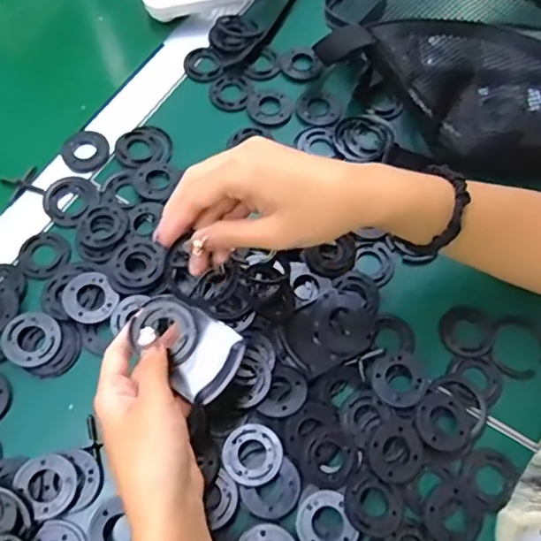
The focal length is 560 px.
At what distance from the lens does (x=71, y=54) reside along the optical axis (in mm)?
761

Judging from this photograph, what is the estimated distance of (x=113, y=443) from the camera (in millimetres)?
343

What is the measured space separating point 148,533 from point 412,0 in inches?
20.25

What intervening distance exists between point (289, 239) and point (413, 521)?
23.1 centimetres

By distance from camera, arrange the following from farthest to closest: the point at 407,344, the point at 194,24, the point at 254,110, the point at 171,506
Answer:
the point at 194,24
the point at 254,110
the point at 407,344
the point at 171,506

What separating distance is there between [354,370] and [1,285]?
0.981ft

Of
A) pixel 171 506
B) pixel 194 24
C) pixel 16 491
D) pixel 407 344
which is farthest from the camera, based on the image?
pixel 194 24

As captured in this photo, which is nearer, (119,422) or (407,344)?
(119,422)

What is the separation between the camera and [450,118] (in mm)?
514

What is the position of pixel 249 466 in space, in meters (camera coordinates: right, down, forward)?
(-0.015, 0.145, 0.417)

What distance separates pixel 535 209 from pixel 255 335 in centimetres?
22.9

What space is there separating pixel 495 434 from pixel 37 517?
0.346m

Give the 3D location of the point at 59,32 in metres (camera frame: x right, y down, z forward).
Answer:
(-0.276, -0.312, 0.739)

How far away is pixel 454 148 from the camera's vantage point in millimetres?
510

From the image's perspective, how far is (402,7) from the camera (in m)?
0.561

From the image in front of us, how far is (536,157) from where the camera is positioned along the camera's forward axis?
50.3cm

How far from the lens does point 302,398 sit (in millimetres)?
434

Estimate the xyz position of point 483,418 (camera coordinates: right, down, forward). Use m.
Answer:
(0.167, 0.116, 0.441)

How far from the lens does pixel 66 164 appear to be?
1.736 feet

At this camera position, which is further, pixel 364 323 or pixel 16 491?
pixel 364 323

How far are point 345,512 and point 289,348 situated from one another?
0.411ft

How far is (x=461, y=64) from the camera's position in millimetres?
511

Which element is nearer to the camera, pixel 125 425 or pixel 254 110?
pixel 125 425
